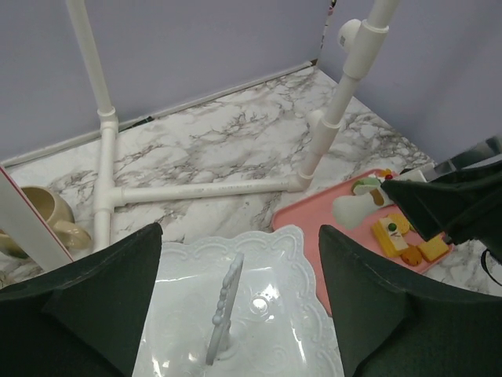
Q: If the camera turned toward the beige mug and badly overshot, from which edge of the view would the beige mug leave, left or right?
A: right
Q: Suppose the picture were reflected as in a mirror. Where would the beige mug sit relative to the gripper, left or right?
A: right
